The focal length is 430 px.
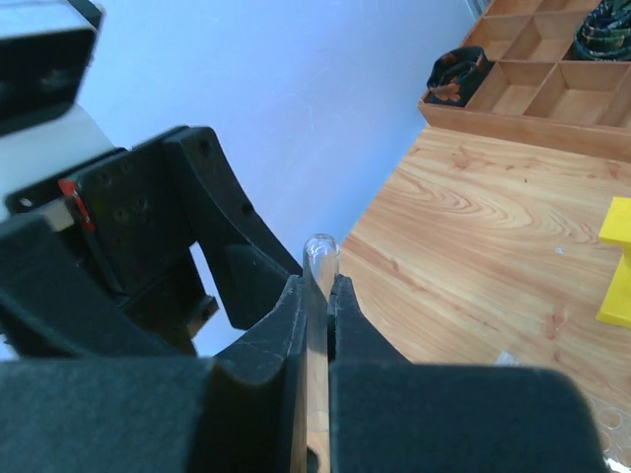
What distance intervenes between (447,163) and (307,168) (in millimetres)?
203

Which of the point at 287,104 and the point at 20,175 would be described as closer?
the point at 20,175

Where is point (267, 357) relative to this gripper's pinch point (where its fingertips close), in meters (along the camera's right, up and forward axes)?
(-0.012, -0.004, -0.069)

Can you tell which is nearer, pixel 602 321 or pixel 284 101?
pixel 602 321

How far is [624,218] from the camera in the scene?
1.024 feet

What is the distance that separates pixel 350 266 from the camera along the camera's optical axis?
0.607 meters

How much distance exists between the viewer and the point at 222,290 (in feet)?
0.667

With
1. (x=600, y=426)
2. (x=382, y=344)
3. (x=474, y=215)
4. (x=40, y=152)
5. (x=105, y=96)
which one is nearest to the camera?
(x=382, y=344)

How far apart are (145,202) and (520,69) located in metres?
0.542

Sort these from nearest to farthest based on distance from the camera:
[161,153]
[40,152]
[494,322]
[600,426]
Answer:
[40,152] < [161,153] < [600,426] < [494,322]

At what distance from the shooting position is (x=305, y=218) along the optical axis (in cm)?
65.8

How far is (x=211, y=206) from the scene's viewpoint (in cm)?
17.6

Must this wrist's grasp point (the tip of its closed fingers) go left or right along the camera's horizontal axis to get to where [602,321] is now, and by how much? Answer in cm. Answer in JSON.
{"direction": "right", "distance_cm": 25.7}

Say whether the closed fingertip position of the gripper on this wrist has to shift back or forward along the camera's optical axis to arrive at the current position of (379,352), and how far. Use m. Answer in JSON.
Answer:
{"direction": "back", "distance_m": 0.067}

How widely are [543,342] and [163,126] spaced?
0.476m

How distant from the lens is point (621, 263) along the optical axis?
365 mm

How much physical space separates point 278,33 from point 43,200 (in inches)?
18.43

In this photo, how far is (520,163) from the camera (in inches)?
19.97

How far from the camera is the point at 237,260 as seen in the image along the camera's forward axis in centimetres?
18.5

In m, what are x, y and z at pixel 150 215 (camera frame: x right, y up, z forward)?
(-0.065, 0.008, 0.171)

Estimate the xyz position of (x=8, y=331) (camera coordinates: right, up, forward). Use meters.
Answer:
(-0.084, -0.026, 0.121)

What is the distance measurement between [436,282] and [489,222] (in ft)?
0.315

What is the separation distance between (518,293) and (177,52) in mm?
461

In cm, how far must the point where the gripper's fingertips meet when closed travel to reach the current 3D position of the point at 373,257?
44.7

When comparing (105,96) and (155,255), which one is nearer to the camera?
(155,255)

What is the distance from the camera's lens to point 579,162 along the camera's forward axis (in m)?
0.458

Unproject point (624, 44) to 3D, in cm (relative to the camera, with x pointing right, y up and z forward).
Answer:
(33.5, 20.8, 43.3)
